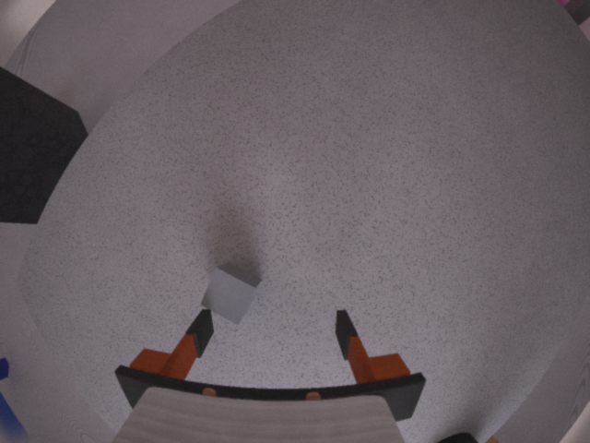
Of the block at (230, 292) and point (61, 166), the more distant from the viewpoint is point (61, 166).
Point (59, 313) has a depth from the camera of 16.0 centimetres.
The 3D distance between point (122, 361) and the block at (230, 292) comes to 15.3 centimetres.
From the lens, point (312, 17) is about 17.1 centimetres away.
